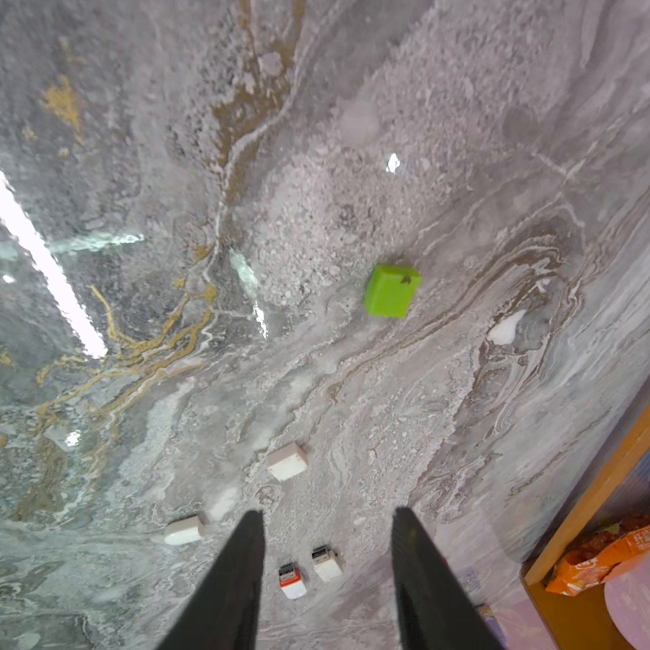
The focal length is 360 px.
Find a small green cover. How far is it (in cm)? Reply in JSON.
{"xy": [396, 280], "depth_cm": 13.5}
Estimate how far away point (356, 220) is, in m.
0.125
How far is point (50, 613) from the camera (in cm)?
23.1
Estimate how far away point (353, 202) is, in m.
0.121
